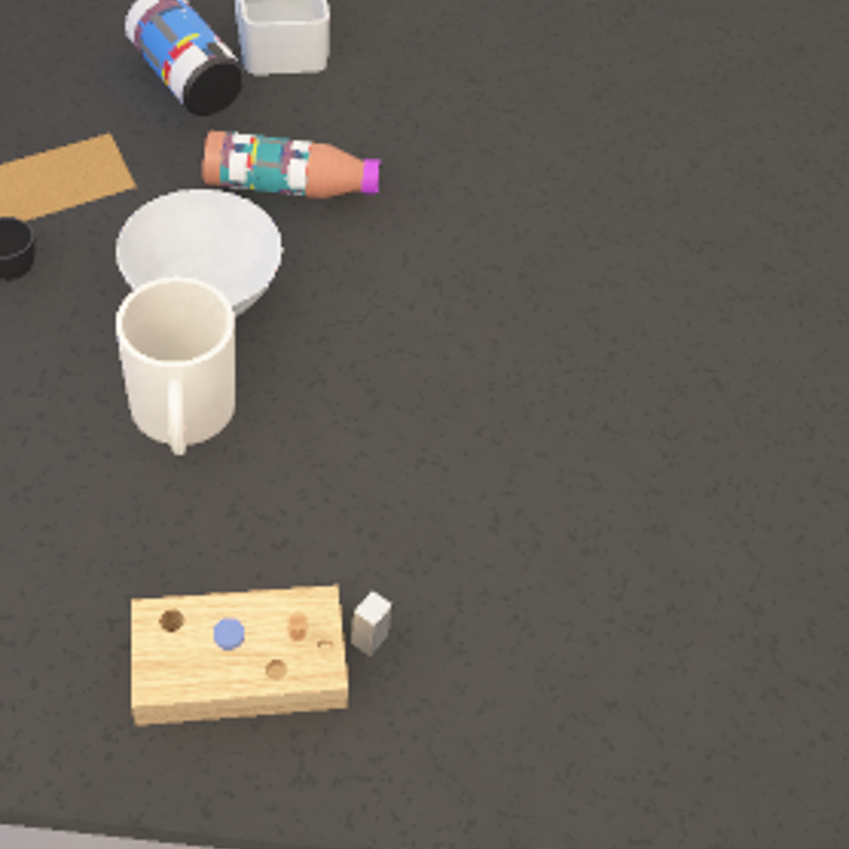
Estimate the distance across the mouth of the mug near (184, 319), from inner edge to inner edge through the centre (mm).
77

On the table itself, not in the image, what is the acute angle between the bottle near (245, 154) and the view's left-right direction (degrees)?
5

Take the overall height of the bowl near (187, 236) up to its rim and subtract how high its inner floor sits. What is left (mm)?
52

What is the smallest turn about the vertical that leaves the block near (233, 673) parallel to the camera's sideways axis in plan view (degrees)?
7

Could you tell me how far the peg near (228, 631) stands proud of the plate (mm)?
7

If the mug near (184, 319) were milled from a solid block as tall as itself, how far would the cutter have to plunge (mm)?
100

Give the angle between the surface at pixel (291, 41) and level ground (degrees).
89

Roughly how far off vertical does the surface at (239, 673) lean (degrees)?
90

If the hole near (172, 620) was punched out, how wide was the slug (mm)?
17

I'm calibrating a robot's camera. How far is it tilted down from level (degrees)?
55

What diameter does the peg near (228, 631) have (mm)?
21

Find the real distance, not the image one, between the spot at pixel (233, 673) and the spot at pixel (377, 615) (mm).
103

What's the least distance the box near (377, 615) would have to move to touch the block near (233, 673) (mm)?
8

